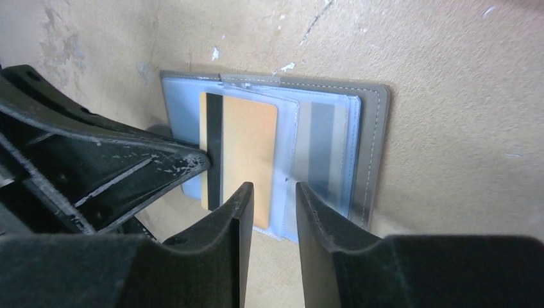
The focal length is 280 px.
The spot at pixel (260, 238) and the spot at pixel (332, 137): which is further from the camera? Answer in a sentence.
Between the spot at pixel (260, 238) and the spot at pixel (332, 137), the greater distance from the camera belongs to the spot at pixel (260, 238).

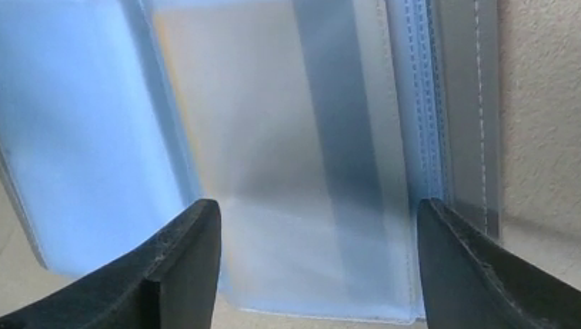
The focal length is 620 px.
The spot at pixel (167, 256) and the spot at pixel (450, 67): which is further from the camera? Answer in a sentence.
Between the spot at pixel (167, 256) and the spot at pixel (450, 67), the greater distance from the camera belongs to the spot at pixel (450, 67).

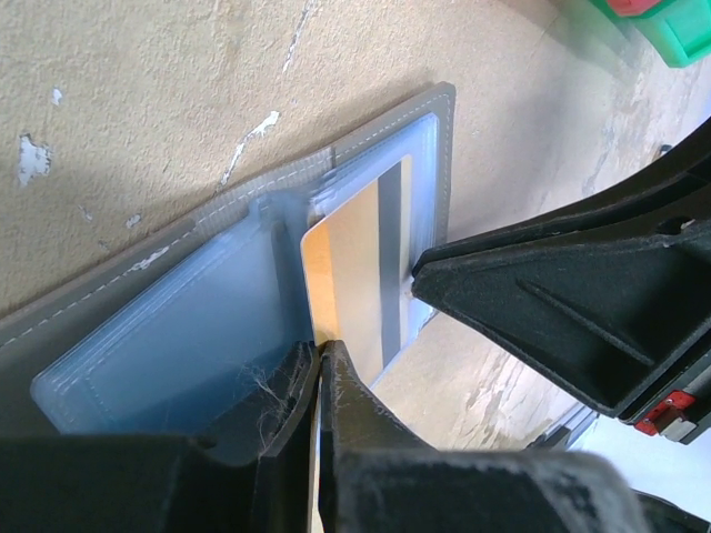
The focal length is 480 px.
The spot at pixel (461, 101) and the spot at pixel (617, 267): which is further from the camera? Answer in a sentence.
Between the spot at pixel (461, 101) and the spot at pixel (617, 267), the greater distance from the camera belongs to the spot at pixel (461, 101).

